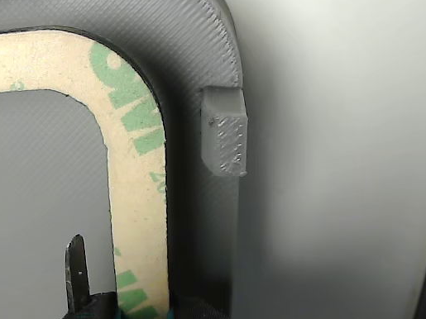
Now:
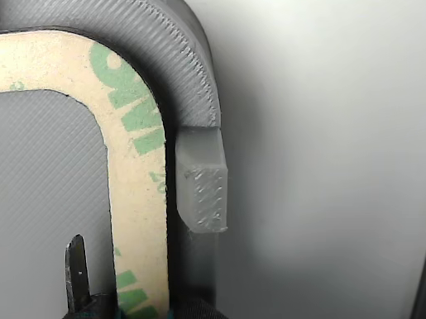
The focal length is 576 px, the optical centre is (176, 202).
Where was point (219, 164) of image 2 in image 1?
[240, 114]
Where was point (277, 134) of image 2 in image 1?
[295, 107]
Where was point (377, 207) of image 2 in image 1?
[389, 181]
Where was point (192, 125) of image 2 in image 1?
[216, 85]
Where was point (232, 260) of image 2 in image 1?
[252, 227]
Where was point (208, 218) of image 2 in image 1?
[230, 162]
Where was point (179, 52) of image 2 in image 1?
[205, 19]
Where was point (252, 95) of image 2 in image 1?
[273, 70]
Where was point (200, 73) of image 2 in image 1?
[225, 38]
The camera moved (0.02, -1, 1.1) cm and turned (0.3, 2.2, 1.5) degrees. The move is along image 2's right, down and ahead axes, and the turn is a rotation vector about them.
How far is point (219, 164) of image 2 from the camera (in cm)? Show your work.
Same point in image 1: (240, 114)
Lens distortion: small
Corrected for the turn = (240, 114) rotated by (-0.3, -2.2, -1.5) degrees = (215, 116)
Shift in y = 116 - 164 = -48 px
Pixels from centre = 116 - 202 = -86 px
Depth = (focal length · move down - pixels from centre · move ahead) / shift = (576 · (-1) - (-86) · 1.1) / (-48) = (-576 - (-94.6)) / (-48) = -481.4 / (-48) = 10.0 cm
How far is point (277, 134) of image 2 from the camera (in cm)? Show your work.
Same point in image 1: (295, 107)
Lens distortion: too large to triangulate
Estimated depth ≈ 16.7 cm
